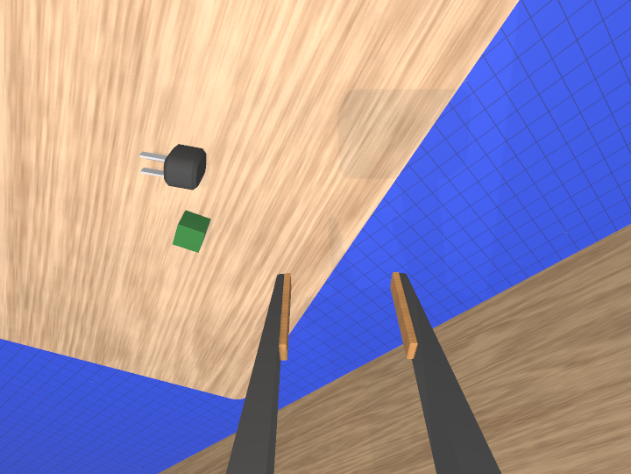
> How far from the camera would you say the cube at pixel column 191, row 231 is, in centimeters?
30.8 cm
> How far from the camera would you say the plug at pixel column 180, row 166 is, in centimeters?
26.1 cm
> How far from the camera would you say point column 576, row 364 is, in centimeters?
47.9 cm
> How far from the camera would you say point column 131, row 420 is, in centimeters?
52.8 cm
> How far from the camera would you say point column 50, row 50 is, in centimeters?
24.9 cm
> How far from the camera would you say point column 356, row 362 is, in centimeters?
44.7 cm
